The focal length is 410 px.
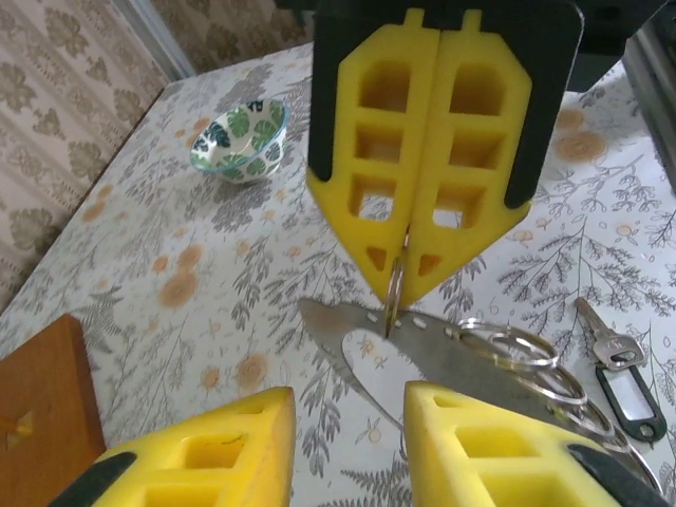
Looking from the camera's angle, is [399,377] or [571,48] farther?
[399,377]

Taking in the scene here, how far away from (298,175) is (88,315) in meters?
0.28

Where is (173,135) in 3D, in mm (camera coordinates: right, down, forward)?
(-263, -186, 642)

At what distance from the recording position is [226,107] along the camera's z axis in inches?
25.11

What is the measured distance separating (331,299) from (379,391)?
91mm

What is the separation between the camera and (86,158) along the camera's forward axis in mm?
640

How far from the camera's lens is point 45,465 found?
0.32 metres

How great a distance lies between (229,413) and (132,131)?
777mm

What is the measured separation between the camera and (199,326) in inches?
14.89

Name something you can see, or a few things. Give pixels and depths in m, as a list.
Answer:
- dark-headed key (607, 342): 0.250 m

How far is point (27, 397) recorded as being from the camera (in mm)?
375

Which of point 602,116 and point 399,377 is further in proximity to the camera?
point 602,116

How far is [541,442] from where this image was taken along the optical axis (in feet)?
0.21

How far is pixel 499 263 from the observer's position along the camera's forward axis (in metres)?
0.31

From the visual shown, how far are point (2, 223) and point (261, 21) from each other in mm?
512

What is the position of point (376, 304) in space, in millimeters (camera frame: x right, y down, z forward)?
(28, 40, 328)

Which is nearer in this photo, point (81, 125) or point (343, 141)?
point (343, 141)

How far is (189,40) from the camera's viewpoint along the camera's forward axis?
0.78 meters
